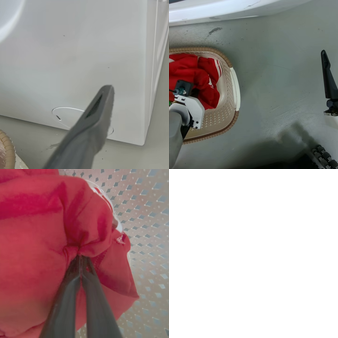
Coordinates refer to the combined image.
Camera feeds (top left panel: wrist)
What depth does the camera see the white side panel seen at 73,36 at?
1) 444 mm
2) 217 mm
2
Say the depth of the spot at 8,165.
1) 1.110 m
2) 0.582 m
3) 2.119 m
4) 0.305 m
4
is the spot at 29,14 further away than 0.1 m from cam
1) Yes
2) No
1
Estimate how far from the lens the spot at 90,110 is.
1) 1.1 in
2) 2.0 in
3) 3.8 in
3
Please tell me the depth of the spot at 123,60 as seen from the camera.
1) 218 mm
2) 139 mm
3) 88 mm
1
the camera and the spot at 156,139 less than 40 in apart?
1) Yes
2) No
1
